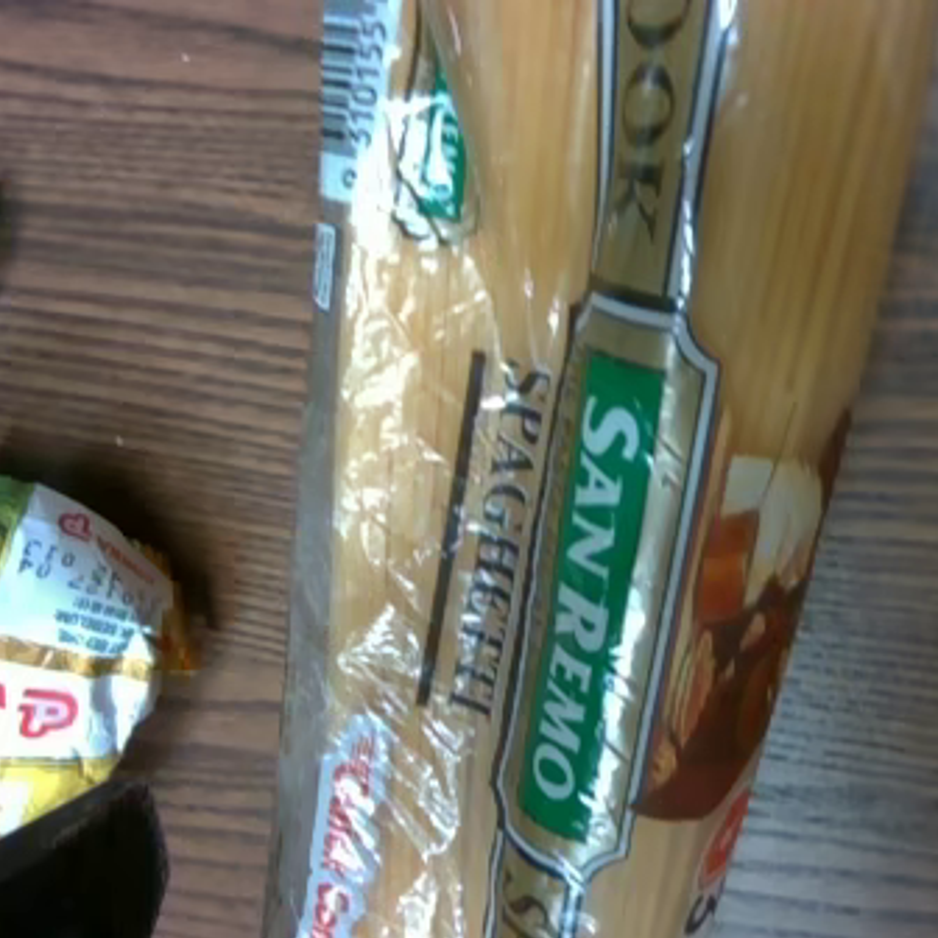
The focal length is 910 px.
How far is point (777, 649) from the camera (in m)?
0.129
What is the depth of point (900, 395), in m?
0.143
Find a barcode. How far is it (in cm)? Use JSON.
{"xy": [358, 46], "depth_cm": 11.1}
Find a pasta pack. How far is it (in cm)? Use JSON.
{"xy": [612, 168], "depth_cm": 10.0}
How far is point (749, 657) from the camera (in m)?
0.123
